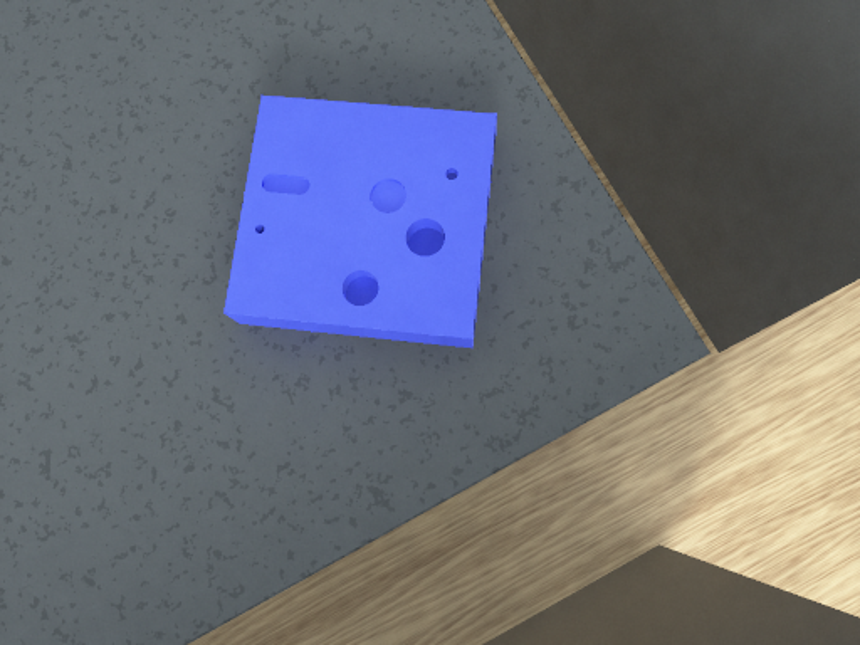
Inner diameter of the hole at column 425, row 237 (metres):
0.034m
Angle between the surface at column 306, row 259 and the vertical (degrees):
90°
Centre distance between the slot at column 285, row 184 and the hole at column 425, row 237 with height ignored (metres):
0.132m
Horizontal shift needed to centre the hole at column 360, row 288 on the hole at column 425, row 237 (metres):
0.070m
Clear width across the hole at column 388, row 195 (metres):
0.031m
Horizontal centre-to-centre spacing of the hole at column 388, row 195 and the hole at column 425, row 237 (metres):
0.050m
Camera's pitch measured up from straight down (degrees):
12°
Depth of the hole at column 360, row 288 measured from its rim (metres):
0.019m
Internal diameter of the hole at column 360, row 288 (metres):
0.031m
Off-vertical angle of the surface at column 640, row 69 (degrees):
0°
